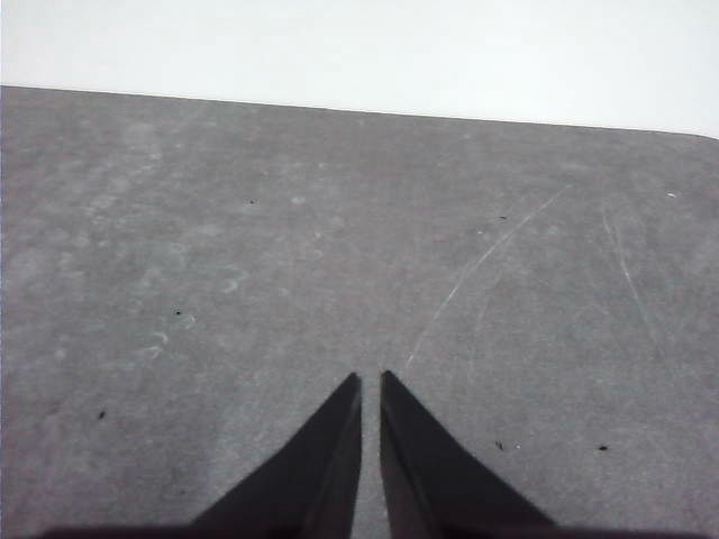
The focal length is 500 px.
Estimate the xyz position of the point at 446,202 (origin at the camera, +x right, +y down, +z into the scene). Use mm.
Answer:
(74, -62, 478)

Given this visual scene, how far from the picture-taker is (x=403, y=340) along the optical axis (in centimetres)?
31.1

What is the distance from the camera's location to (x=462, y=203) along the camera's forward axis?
47.8 cm

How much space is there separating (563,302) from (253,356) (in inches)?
8.48

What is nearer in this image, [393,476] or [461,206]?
[393,476]

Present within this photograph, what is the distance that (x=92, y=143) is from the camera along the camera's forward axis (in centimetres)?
52.8

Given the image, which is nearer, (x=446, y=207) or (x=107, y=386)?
(x=107, y=386)

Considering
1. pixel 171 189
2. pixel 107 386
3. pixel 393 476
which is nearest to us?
pixel 393 476

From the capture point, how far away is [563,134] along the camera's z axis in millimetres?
675

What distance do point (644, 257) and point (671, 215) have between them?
0.109m

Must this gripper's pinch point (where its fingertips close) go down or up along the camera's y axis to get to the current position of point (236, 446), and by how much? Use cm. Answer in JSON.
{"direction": "down", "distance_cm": 5.5}

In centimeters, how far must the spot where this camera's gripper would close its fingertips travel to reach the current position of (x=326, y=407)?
2.3

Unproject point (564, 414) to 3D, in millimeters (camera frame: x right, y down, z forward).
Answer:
(105, 79, 272)

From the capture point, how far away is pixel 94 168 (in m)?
0.477

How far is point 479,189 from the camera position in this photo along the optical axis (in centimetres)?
50.9

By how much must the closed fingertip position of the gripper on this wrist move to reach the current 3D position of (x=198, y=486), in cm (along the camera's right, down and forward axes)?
(-7.5, 6.6, 9.8)

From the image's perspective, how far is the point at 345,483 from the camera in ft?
0.309

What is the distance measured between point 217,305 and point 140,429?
0.098 metres

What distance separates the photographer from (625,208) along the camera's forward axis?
0.498 m

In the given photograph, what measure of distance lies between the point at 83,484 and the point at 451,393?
0.180 meters

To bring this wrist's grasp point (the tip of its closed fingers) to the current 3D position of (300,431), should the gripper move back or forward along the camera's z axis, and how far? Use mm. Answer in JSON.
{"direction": "back", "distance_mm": 31}

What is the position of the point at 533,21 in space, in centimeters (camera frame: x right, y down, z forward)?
(20.1, -30.1, 62.1)

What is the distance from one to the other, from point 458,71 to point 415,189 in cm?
24.7

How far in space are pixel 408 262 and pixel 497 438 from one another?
6.36 inches

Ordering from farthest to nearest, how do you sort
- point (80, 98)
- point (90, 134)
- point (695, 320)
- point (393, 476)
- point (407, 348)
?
1. point (80, 98)
2. point (90, 134)
3. point (695, 320)
4. point (407, 348)
5. point (393, 476)

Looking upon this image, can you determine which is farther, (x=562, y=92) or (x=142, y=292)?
(x=562, y=92)

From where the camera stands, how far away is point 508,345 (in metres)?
0.316
